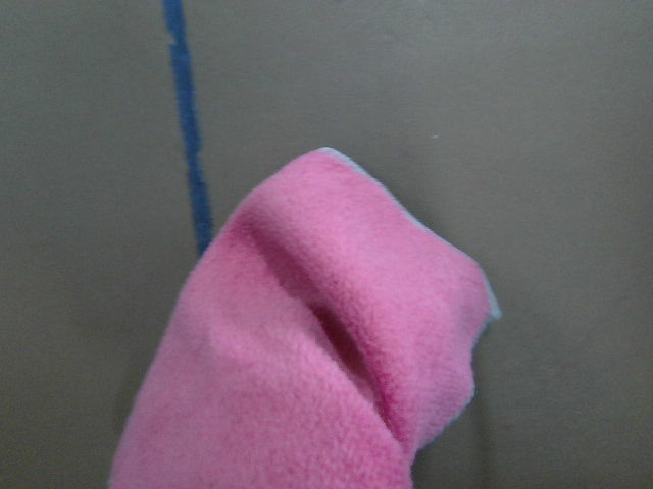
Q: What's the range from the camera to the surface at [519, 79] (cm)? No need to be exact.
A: 22
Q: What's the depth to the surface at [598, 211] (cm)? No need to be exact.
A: 22
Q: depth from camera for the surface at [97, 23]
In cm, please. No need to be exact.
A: 23
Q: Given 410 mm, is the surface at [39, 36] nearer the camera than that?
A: yes
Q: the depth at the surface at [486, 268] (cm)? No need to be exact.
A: 22
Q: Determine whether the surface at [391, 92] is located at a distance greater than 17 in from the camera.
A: no
